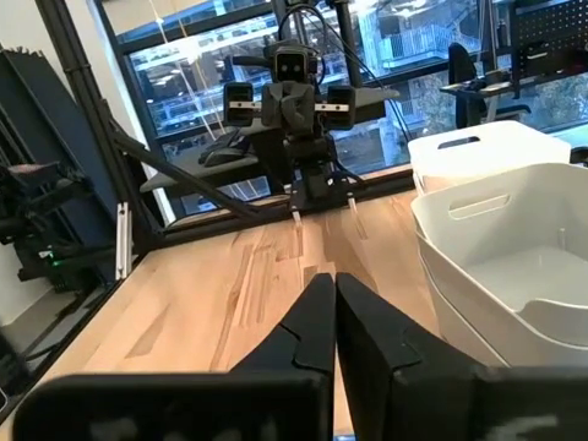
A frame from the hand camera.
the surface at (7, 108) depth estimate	245 centimetres.
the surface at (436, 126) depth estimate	352 centimetres.
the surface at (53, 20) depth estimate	65 centimetres.
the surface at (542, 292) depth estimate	36 centimetres.
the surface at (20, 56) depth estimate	268 centimetres.
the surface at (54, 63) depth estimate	296 centimetres.
